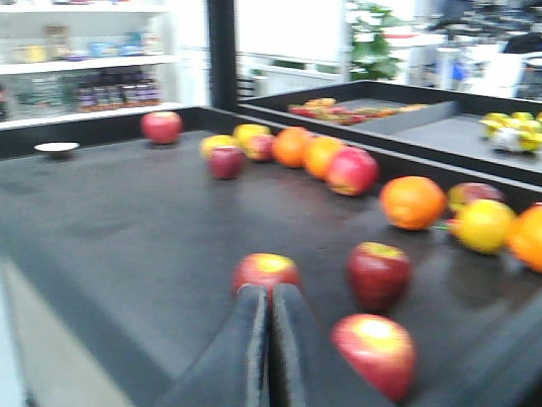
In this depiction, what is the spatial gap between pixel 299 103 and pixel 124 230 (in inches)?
42.89

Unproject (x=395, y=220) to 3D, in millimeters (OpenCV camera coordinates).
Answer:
(206, 28, 831)

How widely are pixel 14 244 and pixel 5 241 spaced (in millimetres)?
52

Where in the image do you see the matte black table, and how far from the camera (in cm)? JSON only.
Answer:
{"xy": [129, 223], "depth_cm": 85.9}

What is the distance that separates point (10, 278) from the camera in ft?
3.621

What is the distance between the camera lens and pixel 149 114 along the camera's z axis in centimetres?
132.8

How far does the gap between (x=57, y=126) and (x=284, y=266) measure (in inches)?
36.28

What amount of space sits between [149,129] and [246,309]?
50.25 inches

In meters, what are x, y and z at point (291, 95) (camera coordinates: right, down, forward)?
(0.072, -0.380, 1.759)

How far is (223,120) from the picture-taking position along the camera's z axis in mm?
1440

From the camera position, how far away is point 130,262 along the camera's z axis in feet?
2.391

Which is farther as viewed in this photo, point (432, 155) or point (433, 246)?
point (432, 155)

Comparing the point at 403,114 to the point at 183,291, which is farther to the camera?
the point at 403,114

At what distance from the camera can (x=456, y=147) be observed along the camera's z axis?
133.9 centimetres

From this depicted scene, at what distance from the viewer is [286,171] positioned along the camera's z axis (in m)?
1.147

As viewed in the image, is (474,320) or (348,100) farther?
(348,100)

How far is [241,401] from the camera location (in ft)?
0.233

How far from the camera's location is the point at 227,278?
2.258 ft
